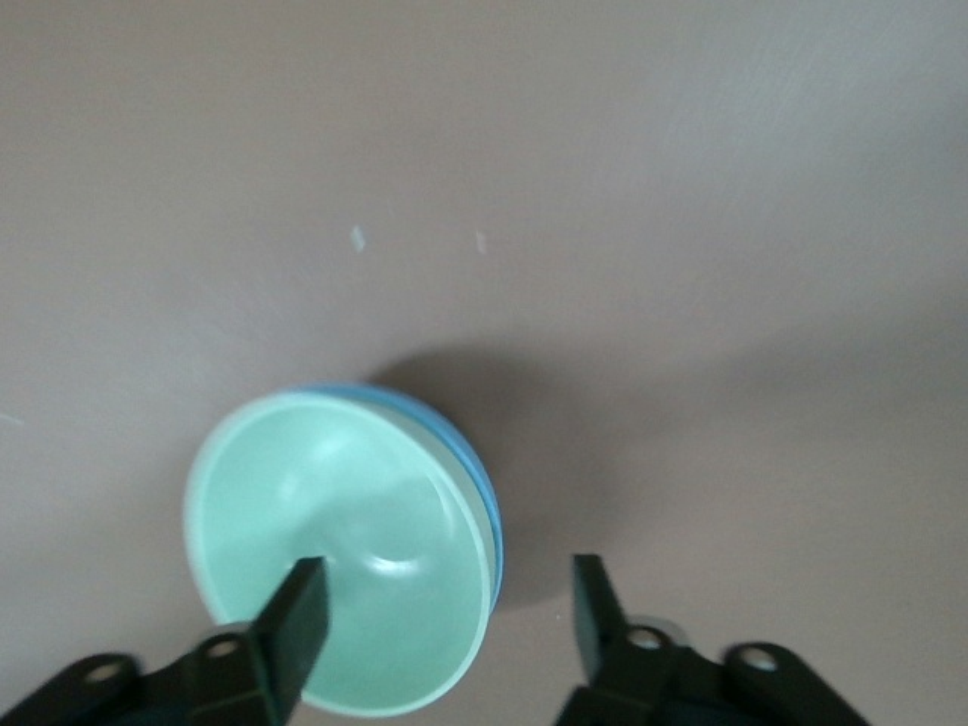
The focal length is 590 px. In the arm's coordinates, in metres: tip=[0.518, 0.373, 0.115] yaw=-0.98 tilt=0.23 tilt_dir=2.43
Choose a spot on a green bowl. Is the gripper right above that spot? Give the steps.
Green bowl: at (307, 475)
Going straight down, the gripper lands at: (478, 522)
Offset right in the picture: about -0.076 m
Offset up in the picture: about 0.004 m
Picture right, in the arm's axes = (cos(yaw), sin(yaw)) = (cos(-0.98), sin(-0.98)) = (0.557, -0.830)
Picture up, in the arm's axes = (-sin(yaw), cos(yaw)) = (0.830, 0.557)
Move = offset right * picture right + offset up * picture up = -0.076 * (0.557, -0.830) + 0.004 * (0.830, 0.557) = (-0.039, 0.065) m
Target = tip + move = (0.518, 0.373) + (-0.039, 0.065) = (0.479, 0.438) m
Distance to move = sqrt((-0.039)^2 + 0.065^2) = 0.076 m
Lined up (within 0.02 m)? 0.076 >= 0.02, so no
